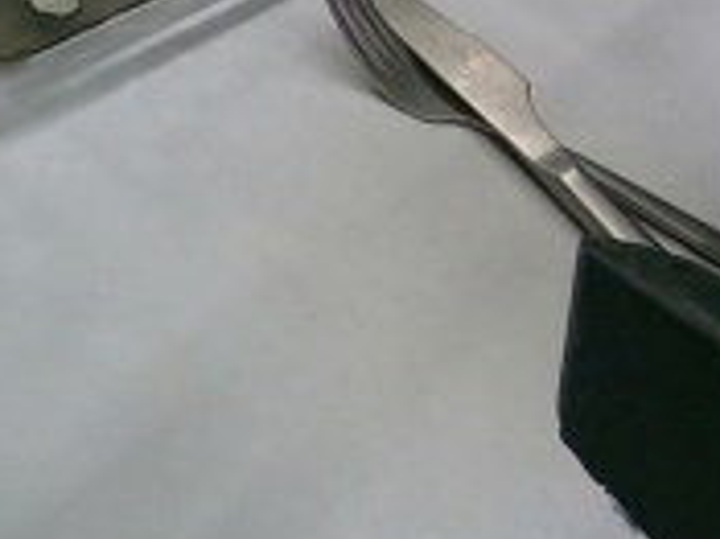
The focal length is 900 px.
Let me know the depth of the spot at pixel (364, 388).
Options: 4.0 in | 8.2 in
8.2 in
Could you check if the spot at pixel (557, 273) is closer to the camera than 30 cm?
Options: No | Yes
Yes
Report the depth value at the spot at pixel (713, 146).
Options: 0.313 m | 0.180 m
0.313 m
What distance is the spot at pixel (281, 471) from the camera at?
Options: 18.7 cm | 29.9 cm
18.7 cm
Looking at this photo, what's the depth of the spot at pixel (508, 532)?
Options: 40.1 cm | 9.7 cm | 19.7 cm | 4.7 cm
19.7 cm
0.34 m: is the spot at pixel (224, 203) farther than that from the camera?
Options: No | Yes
No
